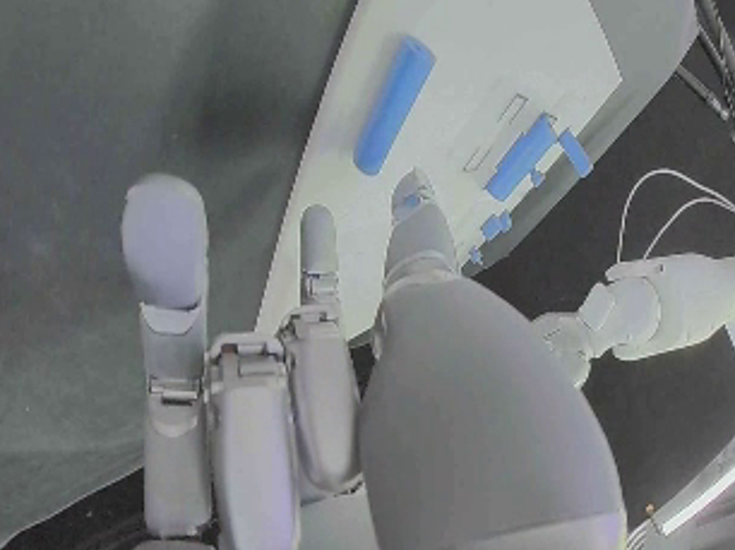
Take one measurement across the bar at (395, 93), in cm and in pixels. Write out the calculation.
Real size ≈ 4.9 cm
Endpoints: (358, 170), (421, 43)
Apparent size = sqrt((421 - 358)^2 + (170 - 43)^2) = 142 px
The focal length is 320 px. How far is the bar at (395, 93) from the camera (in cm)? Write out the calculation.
Depth = focal length * real size / apparent size = 320 * 4.9 / 142 = 11.0 cm
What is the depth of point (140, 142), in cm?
7.7
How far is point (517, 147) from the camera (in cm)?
20.3
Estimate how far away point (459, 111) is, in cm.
16.8
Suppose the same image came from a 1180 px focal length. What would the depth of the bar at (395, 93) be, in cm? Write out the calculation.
Depth = focal length * real size / apparent size = 1180 * 4.9 / 142 = 40.7 cm
